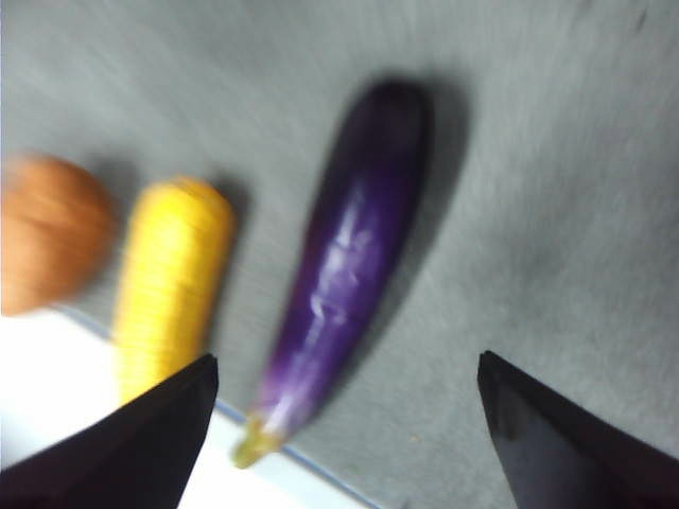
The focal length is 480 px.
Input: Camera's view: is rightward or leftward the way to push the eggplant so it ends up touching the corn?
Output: Leftward
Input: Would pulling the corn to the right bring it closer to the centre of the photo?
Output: Yes
